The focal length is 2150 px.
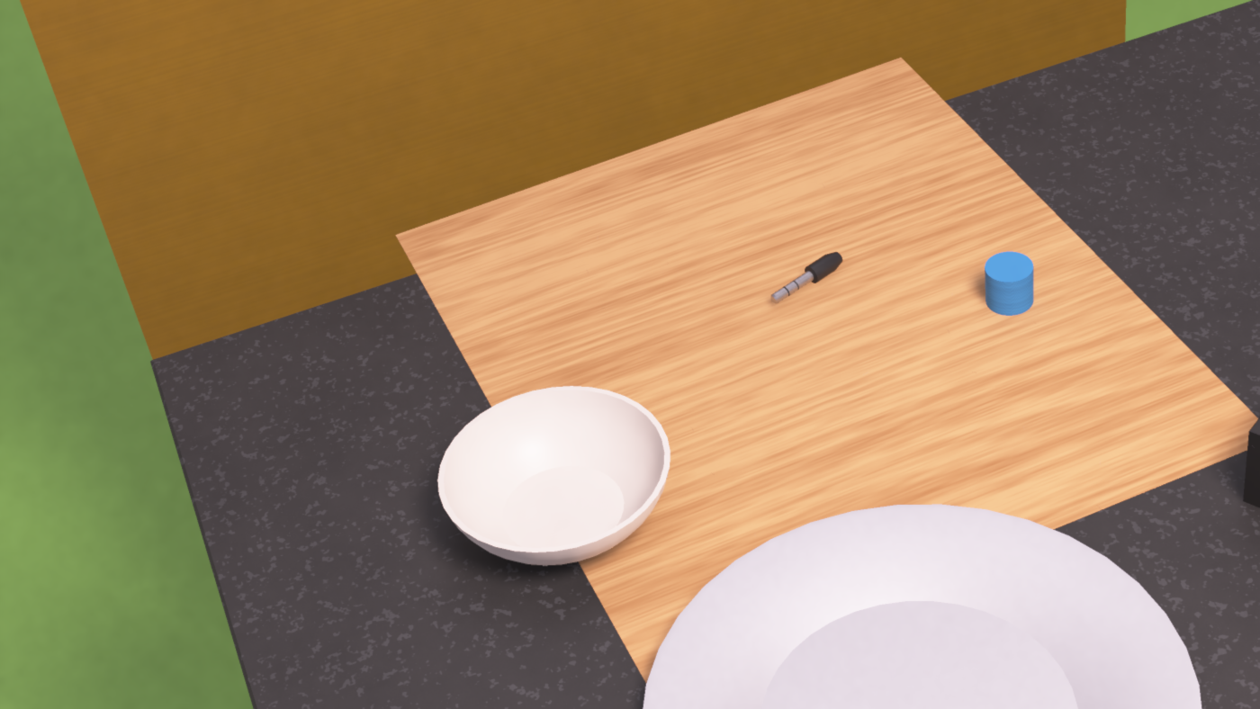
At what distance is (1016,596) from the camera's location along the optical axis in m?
1.051

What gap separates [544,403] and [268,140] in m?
0.507

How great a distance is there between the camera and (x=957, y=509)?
3.571ft

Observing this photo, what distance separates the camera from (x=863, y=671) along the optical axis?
1.034 meters

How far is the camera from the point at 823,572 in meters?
1.075

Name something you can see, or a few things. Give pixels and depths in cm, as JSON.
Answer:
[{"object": "plug", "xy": [810, 275], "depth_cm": 125.4}, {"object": "bowl", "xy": [555, 474], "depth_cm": 116.3}]

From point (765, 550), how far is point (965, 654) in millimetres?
115

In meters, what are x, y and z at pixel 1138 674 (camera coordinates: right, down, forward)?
(0.237, 0.149, 1.001)

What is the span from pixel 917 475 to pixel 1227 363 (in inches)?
7.28

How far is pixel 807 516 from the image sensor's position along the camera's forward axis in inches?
44.12

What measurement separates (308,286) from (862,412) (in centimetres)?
63.5

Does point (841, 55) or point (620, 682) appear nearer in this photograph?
point (620, 682)

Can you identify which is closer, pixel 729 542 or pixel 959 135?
pixel 729 542

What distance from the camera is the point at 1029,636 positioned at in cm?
103.7

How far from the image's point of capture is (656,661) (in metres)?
1.039

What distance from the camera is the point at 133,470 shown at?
7.220 feet

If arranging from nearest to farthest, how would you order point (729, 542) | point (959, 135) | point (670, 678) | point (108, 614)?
point (670, 678) < point (729, 542) < point (959, 135) < point (108, 614)

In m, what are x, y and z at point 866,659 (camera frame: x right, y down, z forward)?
(0.114, 0.148, 1.039)
